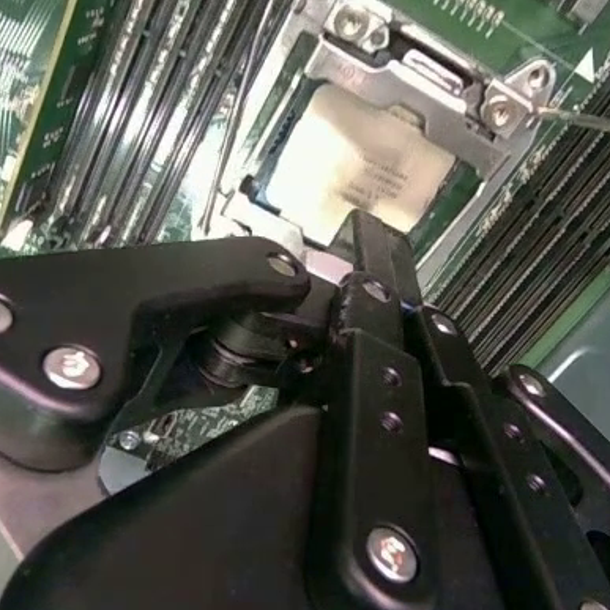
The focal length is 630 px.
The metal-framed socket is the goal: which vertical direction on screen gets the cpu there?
Up
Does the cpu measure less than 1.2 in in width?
No
